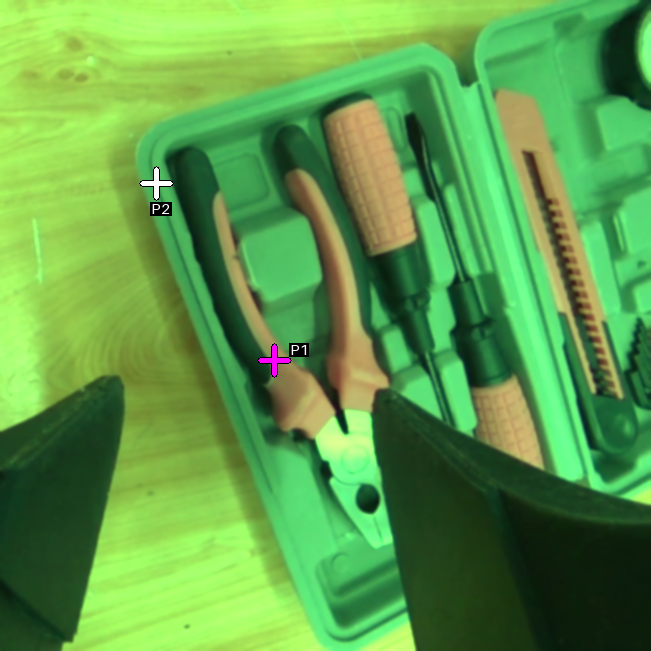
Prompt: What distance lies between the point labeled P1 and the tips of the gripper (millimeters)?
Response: Roughly 46 millimeters.

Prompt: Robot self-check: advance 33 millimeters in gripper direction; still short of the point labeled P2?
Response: Yes

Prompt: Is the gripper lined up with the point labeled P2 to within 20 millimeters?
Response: No

